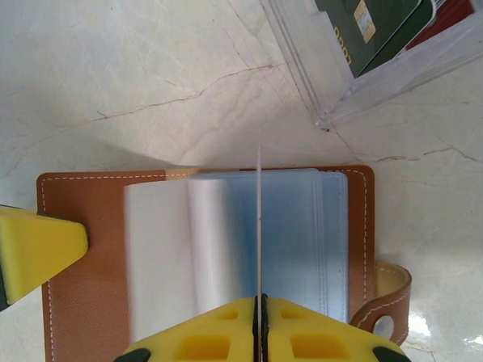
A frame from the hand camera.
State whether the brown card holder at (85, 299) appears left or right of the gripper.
Left, judging by the image.
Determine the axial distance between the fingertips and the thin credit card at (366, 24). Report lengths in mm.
Approx. 43mm.
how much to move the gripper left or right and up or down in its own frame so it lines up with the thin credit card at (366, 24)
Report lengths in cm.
Move 3.3cm to the right and 7.7cm up.
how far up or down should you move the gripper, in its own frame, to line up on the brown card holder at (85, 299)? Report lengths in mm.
The gripper should go 40mm down.
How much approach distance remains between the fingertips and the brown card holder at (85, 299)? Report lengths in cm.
About 4.6cm along the axis.
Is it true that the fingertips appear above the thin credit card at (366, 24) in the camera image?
No.
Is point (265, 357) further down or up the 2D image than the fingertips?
In the 2D image, point (265, 357) appears further down.
